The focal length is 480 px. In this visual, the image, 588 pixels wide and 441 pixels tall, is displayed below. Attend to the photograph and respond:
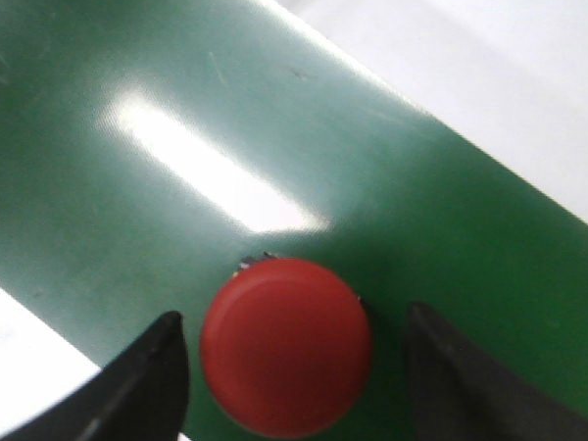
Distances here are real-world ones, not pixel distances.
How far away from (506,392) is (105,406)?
2.47 inches

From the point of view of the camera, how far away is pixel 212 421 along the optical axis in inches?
6.97

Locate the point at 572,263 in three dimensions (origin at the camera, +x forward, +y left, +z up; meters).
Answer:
(0.175, -0.100, -0.015)

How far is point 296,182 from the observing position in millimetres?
181

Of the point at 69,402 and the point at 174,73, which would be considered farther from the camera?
the point at 174,73

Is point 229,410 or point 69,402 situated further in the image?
point 229,410

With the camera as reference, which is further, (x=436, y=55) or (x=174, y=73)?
(x=436, y=55)

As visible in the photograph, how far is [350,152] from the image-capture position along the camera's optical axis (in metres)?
0.18

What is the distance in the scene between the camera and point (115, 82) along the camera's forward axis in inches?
7.36

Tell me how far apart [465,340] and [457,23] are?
0.21 metres

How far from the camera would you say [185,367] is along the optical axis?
119 mm

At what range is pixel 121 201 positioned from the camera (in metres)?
0.18

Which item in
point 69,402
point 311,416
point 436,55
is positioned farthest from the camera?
point 436,55

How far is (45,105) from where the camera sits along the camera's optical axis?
7.39 inches

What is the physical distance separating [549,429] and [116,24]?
0.628ft

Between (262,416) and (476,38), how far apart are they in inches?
8.92

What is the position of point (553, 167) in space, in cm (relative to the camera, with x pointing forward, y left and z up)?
(25.1, -13.3, 2.8)

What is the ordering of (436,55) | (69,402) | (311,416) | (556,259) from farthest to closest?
(436,55) > (556,259) > (311,416) > (69,402)

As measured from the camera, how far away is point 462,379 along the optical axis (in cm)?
8.9

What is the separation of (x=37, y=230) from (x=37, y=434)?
135 millimetres

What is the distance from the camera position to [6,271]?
18.4 cm

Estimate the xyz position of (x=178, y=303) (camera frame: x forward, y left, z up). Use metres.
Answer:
(0.181, 0.043, -0.031)

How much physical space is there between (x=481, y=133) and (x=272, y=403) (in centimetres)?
19.6
